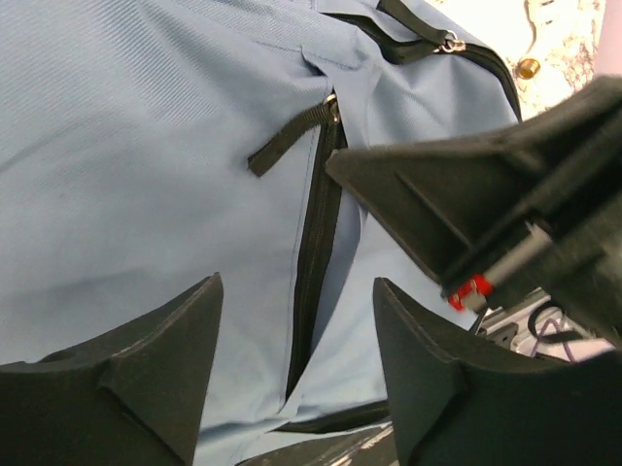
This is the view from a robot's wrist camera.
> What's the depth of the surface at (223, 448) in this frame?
Approximately 24.4 cm.
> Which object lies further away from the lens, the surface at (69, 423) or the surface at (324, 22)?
The surface at (324, 22).
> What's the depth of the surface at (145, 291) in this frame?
Approximately 16.5 cm.
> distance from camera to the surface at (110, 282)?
Approximately 15.5 cm.
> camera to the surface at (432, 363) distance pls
Approximately 7.7 cm.
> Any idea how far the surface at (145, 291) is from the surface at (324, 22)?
Approximately 16.3 cm.
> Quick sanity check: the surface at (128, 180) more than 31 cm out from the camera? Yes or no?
No.
